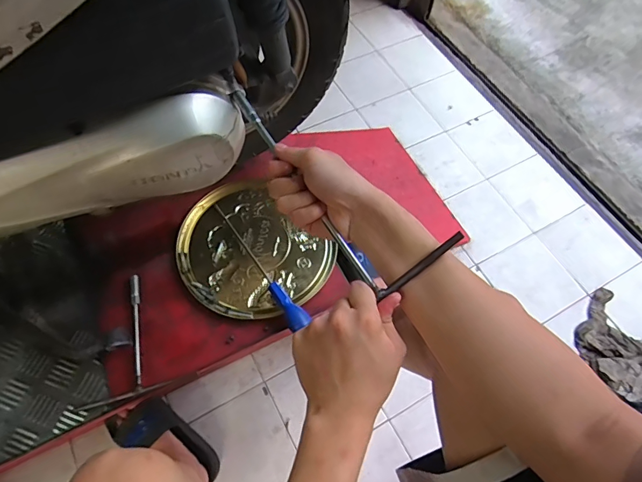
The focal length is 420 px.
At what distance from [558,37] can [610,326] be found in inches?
47.28

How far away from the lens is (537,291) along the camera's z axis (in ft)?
3.405

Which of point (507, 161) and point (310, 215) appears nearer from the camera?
point (310, 215)

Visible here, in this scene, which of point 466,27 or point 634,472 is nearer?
point 634,472

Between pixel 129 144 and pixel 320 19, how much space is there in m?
0.310

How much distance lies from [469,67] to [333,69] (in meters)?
1.014

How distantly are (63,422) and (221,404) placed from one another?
352 millimetres

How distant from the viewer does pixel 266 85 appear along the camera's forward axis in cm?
53.2

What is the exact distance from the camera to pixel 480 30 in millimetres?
1614

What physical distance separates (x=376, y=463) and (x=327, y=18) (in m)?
0.817

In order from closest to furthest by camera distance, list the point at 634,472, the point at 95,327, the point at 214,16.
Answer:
the point at 634,472 < the point at 214,16 < the point at 95,327

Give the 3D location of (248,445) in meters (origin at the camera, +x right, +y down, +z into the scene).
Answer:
(-0.148, 0.418, 0.855)

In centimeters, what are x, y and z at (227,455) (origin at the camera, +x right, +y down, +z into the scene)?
(-18.9, 43.5, 84.4)

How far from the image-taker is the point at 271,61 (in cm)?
50.4

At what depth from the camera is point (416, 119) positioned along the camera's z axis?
1.297 m

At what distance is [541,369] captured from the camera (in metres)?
0.319

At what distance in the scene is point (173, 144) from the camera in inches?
17.42

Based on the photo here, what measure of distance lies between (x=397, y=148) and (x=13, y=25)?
1.045 metres

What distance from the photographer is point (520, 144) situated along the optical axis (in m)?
1.280

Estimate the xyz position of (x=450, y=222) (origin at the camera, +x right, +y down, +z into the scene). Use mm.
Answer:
(350, -50, 1125)

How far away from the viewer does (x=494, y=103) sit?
4.527 feet

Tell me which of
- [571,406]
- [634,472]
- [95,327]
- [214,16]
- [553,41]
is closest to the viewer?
[634,472]

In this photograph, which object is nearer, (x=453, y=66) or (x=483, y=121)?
(x=483, y=121)
